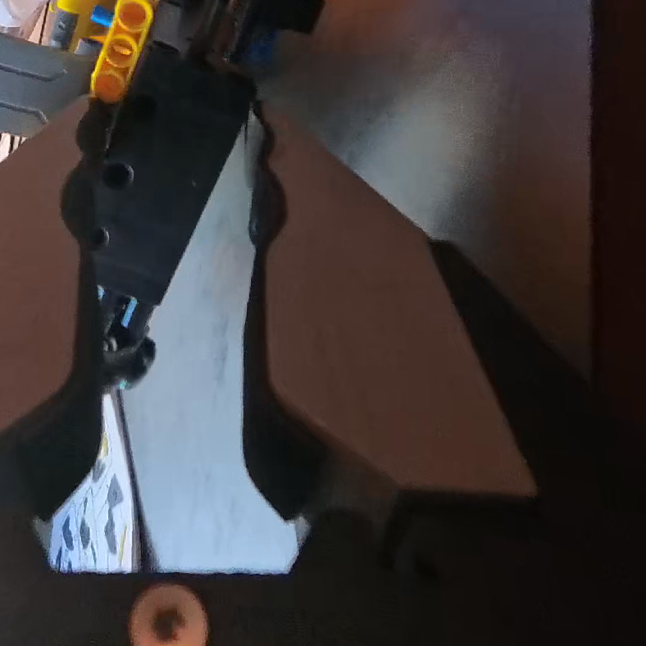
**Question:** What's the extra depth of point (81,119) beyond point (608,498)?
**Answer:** Point (81,119) sits 33 mm further back.

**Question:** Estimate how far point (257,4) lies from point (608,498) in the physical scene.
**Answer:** Estimated: 101 mm.

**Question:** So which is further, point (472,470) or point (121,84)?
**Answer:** My answer is point (121,84).

